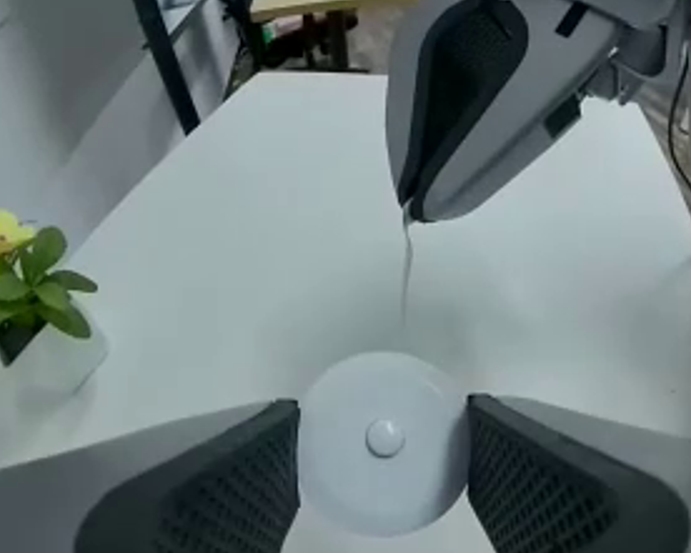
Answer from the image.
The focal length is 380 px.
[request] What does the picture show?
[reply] A gripper holds a round white object with a button in its middle, while another robot gripper holds a thin white strip above a white table with a potted plant on it.
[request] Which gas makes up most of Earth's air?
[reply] Nitrogen
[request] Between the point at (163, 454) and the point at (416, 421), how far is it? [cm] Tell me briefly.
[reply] The distance is about 7.2cm.
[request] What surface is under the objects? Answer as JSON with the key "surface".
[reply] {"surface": "white table"}
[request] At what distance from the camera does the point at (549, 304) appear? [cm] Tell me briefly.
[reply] Roughly 25.9cm.
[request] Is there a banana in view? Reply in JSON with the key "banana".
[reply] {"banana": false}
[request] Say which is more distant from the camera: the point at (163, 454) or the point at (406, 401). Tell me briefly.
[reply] The point at (406, 401) sits farther back.
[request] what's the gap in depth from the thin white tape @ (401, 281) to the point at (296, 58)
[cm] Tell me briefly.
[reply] About 163.9cm further away.
